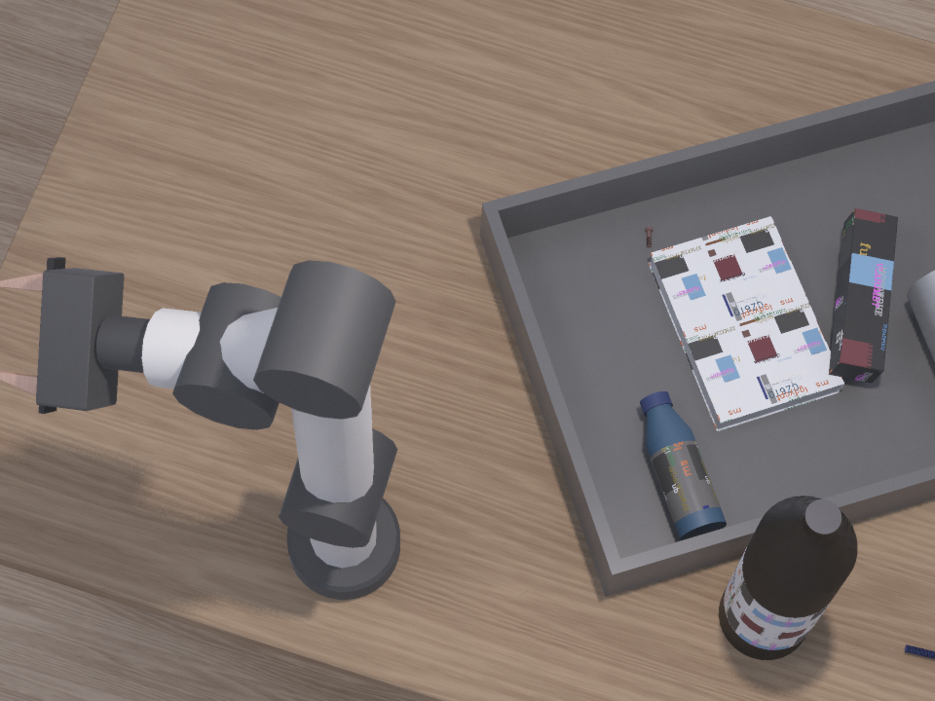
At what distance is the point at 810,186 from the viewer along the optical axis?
2.190 meters

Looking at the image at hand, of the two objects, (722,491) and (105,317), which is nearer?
(105,317)

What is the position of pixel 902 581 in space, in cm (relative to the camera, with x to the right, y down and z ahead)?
(42.0, 22.4, 203.4)

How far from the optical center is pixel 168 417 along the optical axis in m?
2.079

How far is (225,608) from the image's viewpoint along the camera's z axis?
2.007 metres

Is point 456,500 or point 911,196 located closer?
point 456,500

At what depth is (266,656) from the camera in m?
2.692

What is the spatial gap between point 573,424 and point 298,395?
1.936 ft

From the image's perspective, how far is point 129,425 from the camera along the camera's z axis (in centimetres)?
207.4

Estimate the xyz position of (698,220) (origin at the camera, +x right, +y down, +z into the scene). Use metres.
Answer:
(0.239, -0.134, 2.172)

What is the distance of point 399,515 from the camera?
204.6 centimetres

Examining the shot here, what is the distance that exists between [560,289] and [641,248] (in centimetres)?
9.6

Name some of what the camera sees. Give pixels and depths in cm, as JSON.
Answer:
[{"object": "box", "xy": [863, 296], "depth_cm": 207.4}, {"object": "bottle", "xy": [787, 576], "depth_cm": 178.0}]

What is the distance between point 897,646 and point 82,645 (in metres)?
1.135

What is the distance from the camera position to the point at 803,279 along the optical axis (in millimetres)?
2150

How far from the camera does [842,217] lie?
217.8cm

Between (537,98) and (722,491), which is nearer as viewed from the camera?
(722,491)

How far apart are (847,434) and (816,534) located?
0.376 m
